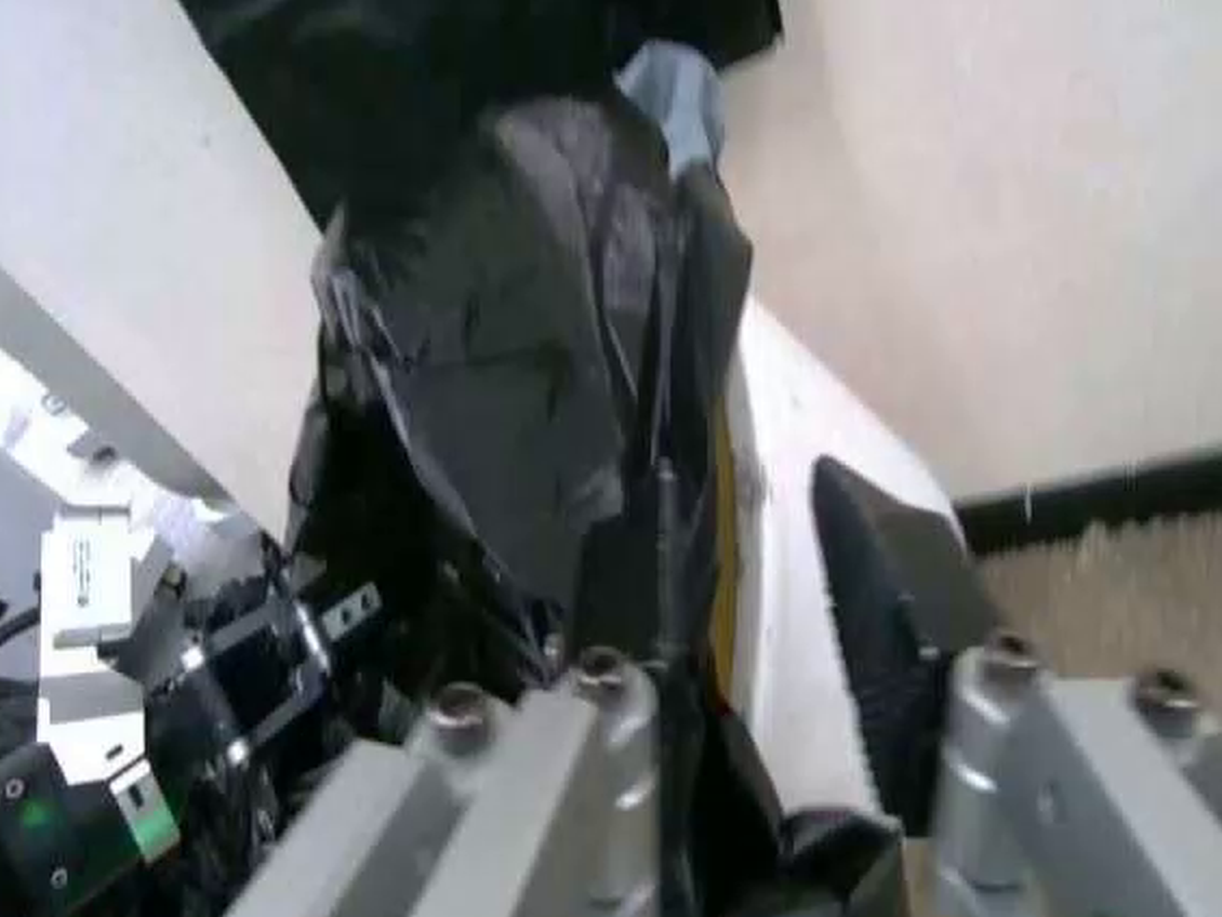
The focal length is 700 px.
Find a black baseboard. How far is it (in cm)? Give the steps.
Position in the image: (1021, 526)
Opposite edges: (1159, 463), (1169, 516)
Apparent span = sqrt((1169 - 1159)**2 + (516 - 463)**2) = 54 px
True span ~ 4.2 cm
Distance = focal length * true span / apparent span = 700 * 4.2 / 54 = 54.4 cm
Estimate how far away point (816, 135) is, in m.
0.425
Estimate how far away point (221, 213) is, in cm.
53.4
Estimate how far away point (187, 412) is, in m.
0.693
